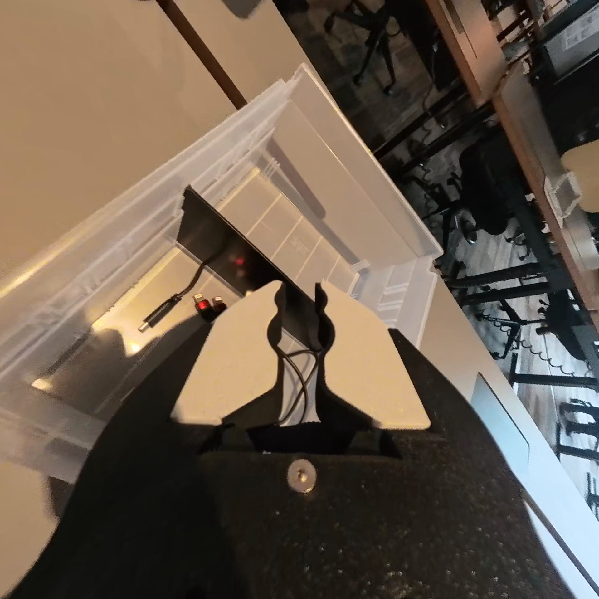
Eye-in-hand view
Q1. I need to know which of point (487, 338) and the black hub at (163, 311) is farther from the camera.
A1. point (487, 338)

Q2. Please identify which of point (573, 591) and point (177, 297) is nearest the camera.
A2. point (177, 297)

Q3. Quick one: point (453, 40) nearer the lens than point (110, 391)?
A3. no

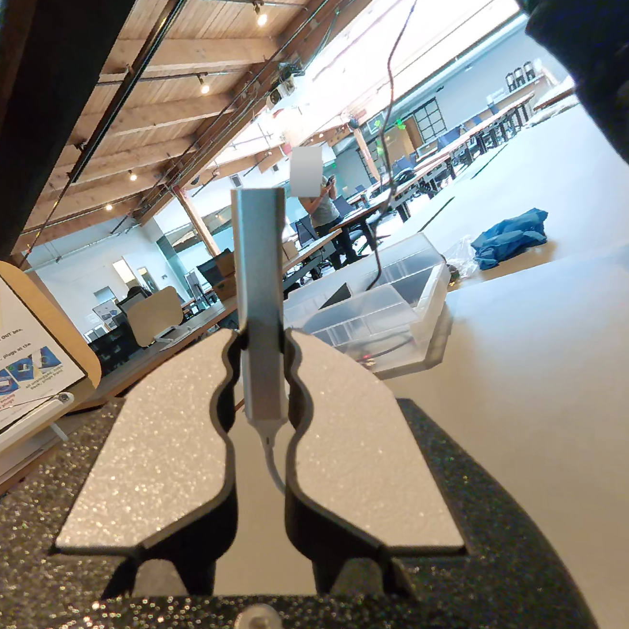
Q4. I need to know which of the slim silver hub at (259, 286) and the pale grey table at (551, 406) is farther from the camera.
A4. the pale grey table

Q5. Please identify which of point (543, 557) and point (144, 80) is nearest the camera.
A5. point (543, 557)

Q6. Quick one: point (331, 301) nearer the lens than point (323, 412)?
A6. no

